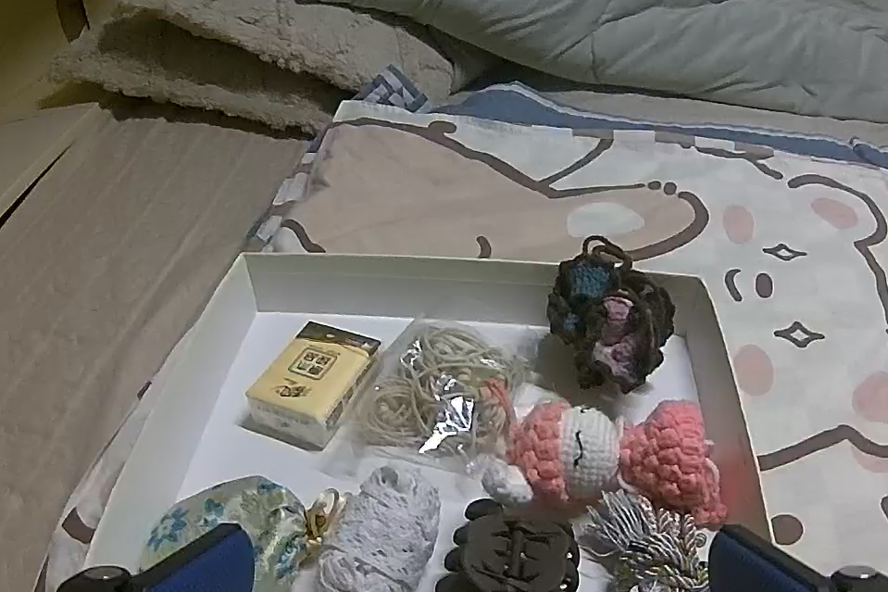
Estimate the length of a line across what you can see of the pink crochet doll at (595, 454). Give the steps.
Actual size ≈ 10.3 cm
Endpoints: (508, 447), (714, 464)
Size in the image = √((714 - 508)² + (464 - 447)²) = 207 px
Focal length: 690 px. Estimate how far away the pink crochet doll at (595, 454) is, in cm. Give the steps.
Distance from the camera = focal length × actual size / size in the image = 690 × 10.3 / 207 = 34.3 cm
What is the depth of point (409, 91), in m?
0.69
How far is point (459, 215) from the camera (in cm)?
57.5
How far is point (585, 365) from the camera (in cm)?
39.8
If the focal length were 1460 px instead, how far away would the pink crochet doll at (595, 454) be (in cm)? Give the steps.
Distance from the camera = focal length × actual size / size in the image = 1460 × 10.3 / 207 = 72.6 cm
